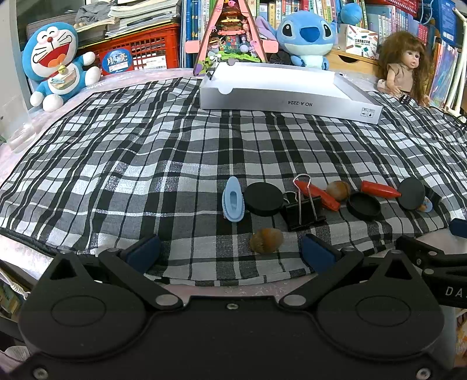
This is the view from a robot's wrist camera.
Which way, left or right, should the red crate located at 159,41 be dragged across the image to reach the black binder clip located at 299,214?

right

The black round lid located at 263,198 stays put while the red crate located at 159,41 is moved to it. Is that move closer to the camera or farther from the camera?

closer

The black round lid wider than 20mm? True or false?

true

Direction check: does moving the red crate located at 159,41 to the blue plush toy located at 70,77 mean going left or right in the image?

left

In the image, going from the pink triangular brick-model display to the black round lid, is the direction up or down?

down

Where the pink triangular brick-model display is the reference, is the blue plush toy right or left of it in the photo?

left

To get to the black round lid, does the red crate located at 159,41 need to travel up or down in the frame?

down

